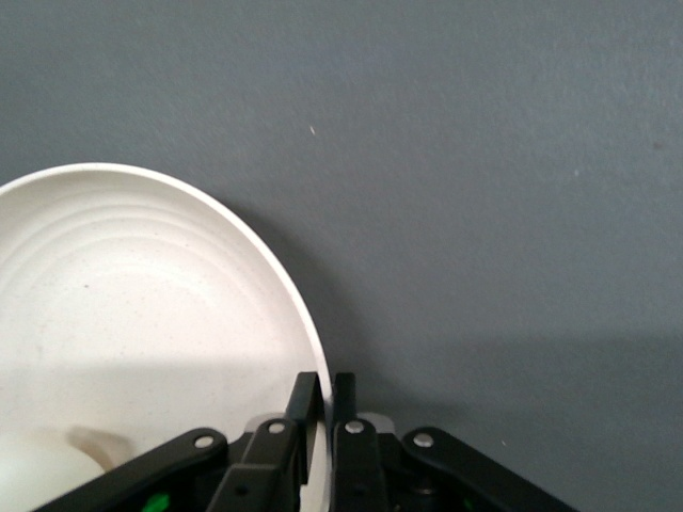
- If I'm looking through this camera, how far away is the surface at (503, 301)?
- 17.3 cm
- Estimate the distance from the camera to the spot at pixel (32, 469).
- 18.4 cm
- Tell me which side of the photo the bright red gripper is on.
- The gripper is black, not red
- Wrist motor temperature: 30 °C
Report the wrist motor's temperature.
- The wrist motor's temperature is 30 °C.
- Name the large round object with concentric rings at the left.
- A plate or shallow bowl
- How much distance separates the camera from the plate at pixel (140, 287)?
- 17.7 cm
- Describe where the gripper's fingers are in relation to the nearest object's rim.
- The gripper's two fingers are on either side of the rim, one inside it and one outside.
